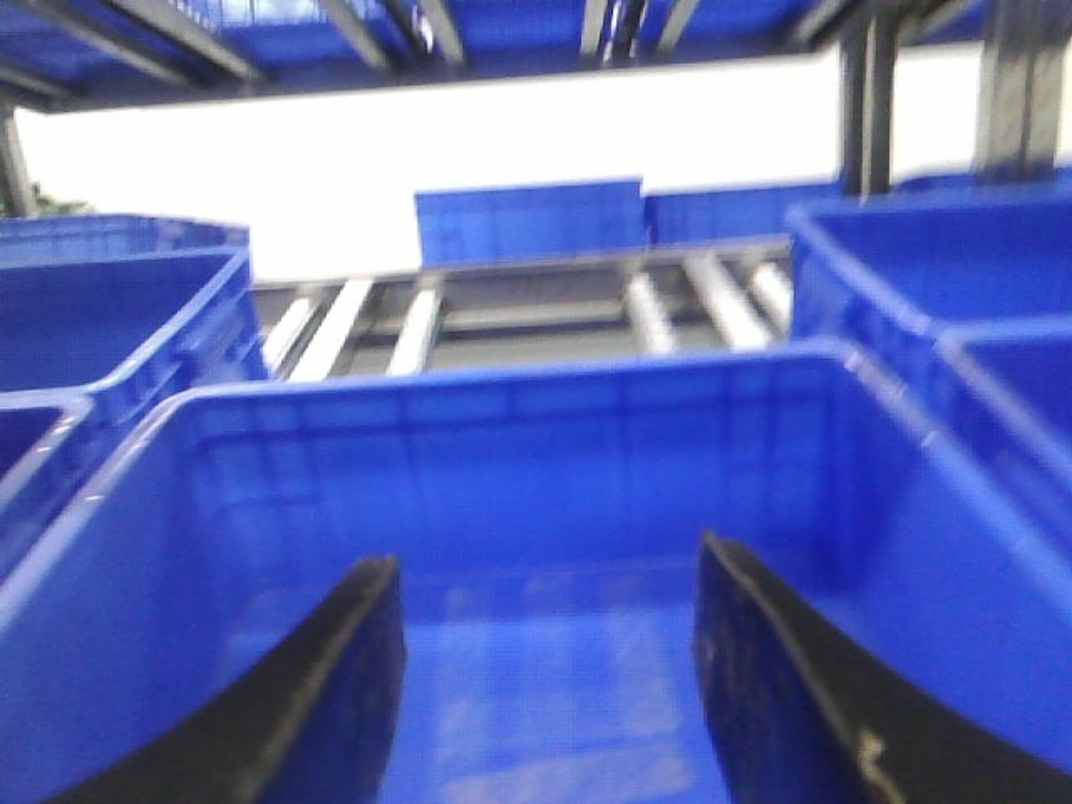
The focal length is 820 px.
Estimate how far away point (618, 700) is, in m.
0.484
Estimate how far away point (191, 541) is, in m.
0.507
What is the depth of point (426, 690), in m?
0.495
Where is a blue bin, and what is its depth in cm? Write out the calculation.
Pixel: (572, 218)
Edge pixels: (420, 229), (641, 216)
Size in pixels = √((641 - 420)² + (229 - 216)²) = 221 px
Actual size ≈ 41.9 cm
Distance from the camera = focal length · actual size / size in pixels = 820 · 41.9 / 221 = 155.5 cm
